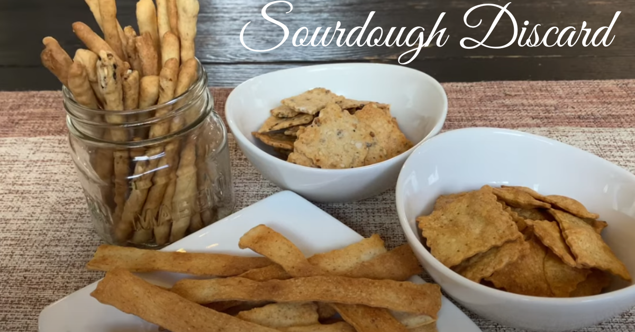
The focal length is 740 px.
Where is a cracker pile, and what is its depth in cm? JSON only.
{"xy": [521, 242], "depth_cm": 38.8}
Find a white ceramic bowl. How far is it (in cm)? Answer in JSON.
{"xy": [352, 84], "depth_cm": 52.9}
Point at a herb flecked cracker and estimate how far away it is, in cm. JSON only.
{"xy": [467, 227], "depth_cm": 40.1}
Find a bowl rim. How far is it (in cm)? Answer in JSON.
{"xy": [318, 171], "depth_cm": 43.2}
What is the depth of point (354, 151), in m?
0.458
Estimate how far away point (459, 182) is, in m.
0.454
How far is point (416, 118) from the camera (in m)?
0.504
